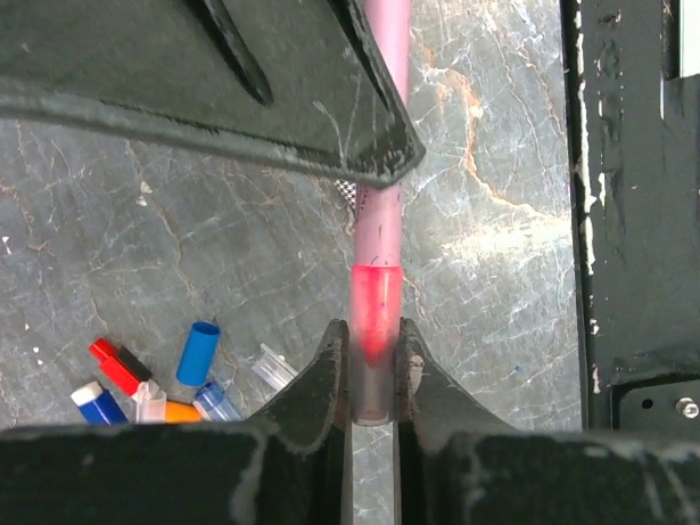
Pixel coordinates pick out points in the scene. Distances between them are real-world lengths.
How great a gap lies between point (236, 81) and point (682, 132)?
23.4 cm

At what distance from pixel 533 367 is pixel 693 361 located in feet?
0.286

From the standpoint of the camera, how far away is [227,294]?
261 mm

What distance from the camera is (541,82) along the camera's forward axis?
0.746 ft

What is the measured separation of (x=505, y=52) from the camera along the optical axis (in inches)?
8.86

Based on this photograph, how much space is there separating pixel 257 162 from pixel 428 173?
16.3cm

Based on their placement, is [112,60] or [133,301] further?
[133,301]

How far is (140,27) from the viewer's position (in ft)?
0.242

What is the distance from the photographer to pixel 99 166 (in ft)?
0.815

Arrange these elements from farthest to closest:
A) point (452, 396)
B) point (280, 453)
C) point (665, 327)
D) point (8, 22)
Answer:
point (665, 327) → point (452, 396) → point (8, 22) → point (280, 453)

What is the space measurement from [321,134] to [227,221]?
0.555ft

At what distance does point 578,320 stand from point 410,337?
169 mm

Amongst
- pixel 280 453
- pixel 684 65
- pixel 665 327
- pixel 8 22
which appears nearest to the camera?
pixel 280 453

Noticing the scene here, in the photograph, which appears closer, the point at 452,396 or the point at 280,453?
the point at 280,453

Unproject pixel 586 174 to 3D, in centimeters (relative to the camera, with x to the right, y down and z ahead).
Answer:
(11.7, -4.3, 23.6)

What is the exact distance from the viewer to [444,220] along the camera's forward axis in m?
0.245

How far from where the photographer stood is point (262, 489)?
3.2 cm

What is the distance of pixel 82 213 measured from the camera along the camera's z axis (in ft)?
0.834

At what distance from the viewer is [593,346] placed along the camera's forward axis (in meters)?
0.256

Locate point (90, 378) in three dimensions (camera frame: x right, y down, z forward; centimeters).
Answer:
(-14.2, 6.4, 27.7)

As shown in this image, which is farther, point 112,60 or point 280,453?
point 112,60

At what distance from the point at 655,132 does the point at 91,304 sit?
0.978ft

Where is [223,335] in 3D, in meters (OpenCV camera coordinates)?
(-0.067, 0.039, 0.266)
